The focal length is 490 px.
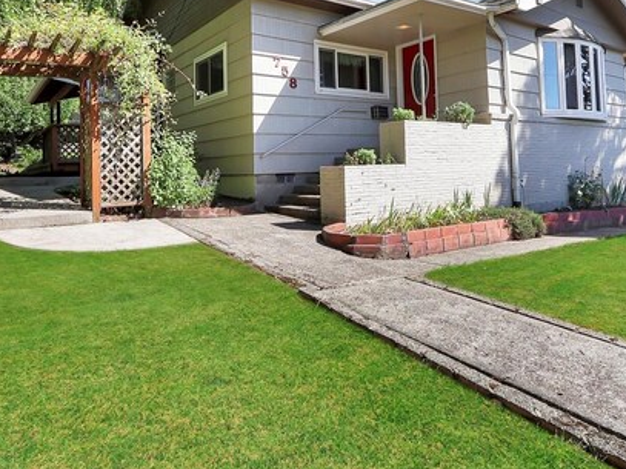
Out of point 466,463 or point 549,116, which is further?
point 549,116

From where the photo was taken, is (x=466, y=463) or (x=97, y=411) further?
(x=97, y=411)

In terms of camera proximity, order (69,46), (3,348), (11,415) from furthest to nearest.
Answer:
(69,46), (3,348), (11,415)

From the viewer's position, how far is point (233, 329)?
11.3ft

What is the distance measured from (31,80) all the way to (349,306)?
26503mm

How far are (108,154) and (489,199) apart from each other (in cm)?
672

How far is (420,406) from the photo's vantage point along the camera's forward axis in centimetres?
245

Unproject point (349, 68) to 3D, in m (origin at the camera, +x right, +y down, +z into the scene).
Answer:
(0.82, -3.67, 10.53)

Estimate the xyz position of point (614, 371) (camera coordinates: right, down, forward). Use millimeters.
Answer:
(1700, 767, 2781)

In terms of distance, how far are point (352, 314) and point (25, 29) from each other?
7.49 meters

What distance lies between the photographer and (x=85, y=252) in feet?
19.1

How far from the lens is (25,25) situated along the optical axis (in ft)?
26.6

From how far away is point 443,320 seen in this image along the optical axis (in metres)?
3.60

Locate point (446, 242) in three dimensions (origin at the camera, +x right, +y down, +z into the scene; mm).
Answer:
(1738, 92, 6319)

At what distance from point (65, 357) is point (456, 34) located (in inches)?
357

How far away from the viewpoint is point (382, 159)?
24.7 feet

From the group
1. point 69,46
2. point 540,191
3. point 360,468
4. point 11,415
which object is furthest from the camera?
point 540,191

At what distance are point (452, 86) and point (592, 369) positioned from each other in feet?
25.5

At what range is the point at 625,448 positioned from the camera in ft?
6.74

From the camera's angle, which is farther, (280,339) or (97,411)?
(280,339)

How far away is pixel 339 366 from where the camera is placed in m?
2.89

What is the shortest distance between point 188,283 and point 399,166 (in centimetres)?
393

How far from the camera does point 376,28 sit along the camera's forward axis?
937 cm
